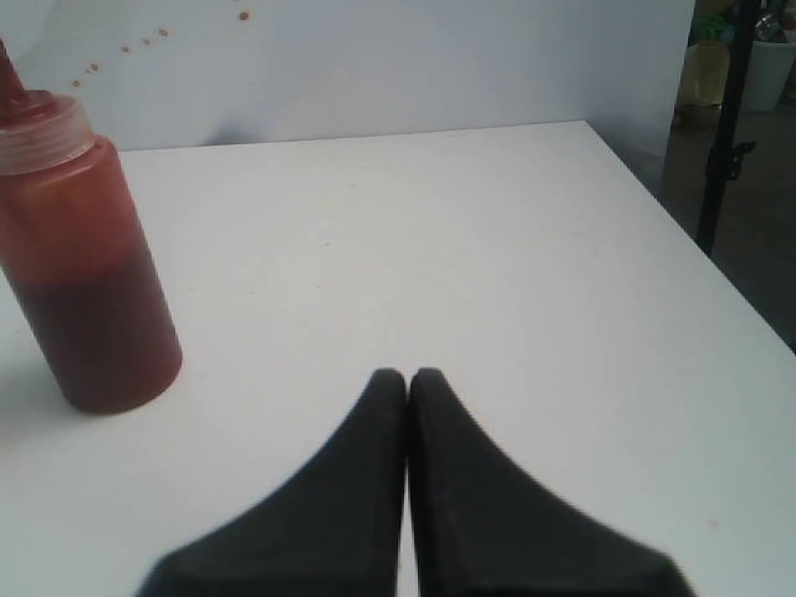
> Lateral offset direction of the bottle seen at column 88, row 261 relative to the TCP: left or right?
left
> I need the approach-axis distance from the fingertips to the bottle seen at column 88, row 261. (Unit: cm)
19.7
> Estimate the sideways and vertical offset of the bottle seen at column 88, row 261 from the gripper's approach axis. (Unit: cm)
15.6 to the left, 3.1 down
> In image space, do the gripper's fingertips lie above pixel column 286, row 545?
yes
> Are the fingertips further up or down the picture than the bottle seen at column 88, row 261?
down
